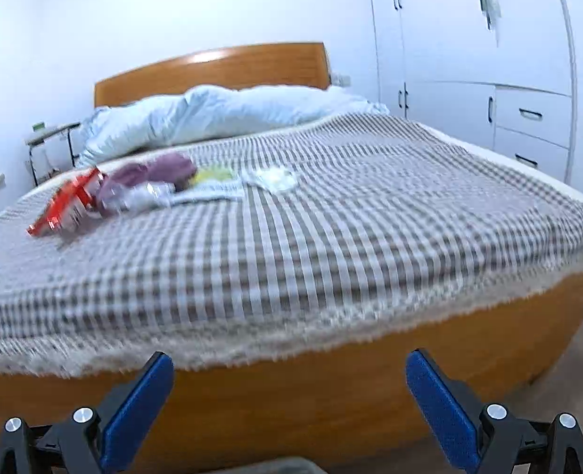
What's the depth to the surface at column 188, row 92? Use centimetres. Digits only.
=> 102.6
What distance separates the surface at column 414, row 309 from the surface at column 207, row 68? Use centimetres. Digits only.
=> 217.0
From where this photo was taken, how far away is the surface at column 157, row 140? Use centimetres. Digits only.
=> 114.0
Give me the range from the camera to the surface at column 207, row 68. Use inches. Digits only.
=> 70.8
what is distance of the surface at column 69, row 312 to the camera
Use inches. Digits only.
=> 6.8
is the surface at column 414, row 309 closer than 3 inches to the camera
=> no
